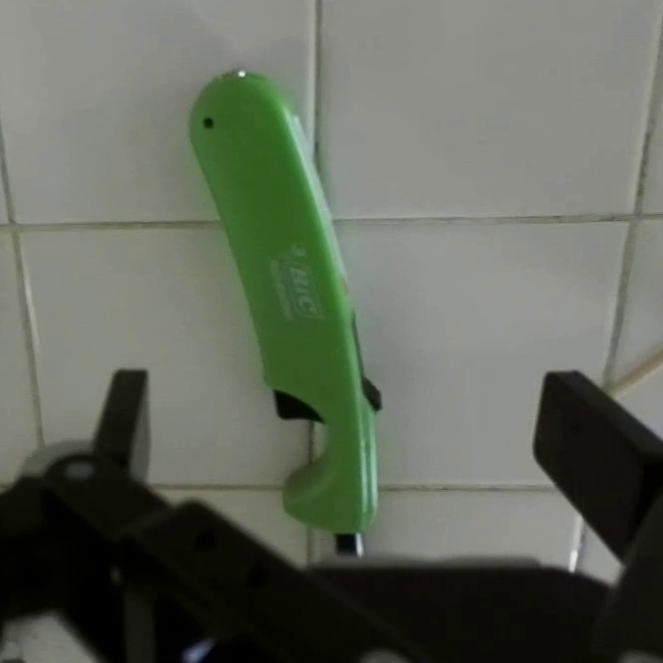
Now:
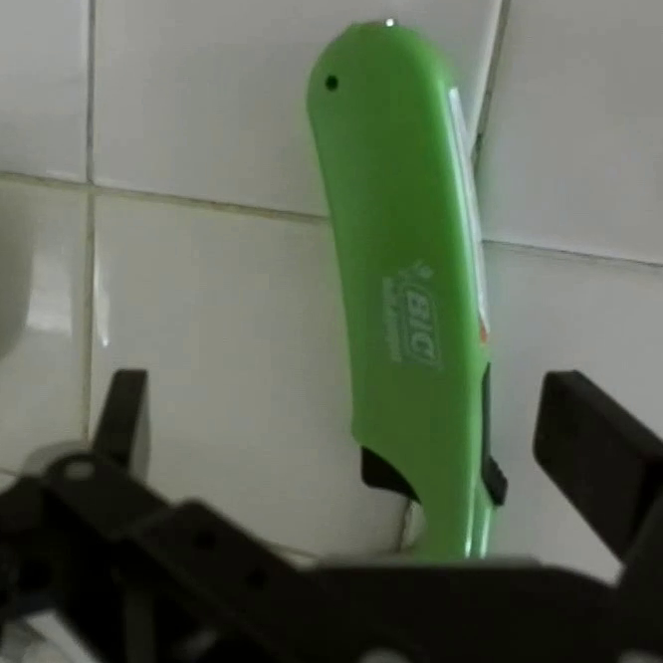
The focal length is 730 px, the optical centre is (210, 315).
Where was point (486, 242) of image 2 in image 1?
[335, 221]
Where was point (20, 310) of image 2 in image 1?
out of view
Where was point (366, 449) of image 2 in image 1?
[277, 391]
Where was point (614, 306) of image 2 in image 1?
[428, 251]
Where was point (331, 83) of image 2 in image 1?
[207, 123]
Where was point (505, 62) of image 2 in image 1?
[325, 89]
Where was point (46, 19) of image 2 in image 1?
out of view
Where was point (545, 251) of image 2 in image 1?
[375, 220]
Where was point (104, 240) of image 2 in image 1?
[31, 268]
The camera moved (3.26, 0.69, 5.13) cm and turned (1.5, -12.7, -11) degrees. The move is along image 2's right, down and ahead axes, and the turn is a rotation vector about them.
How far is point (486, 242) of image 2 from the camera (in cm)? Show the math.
In image 1: (335, 221)
Lens distortion: small
Without the rotation = (335, 221) rotated by (-1.5, 12.7, 11) degrees = (525, 278)
Disparity in x = 525 − 486 = 39 px
Pixels from centre = 525 − 210 = 315 px
Depth = (focal length × move right − pixels from centre × move ahead) ÷ disparity = (730 × 3.26 − 315 × 5.13) ÷ 39 = (2379.8 − 1615.95) ÷ 39 = 763.85 ÷ 39 = 19.6 cm
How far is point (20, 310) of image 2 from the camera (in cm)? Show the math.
In image 1: out of view, so can't triangulate
Depth ≈ 25.5 cm
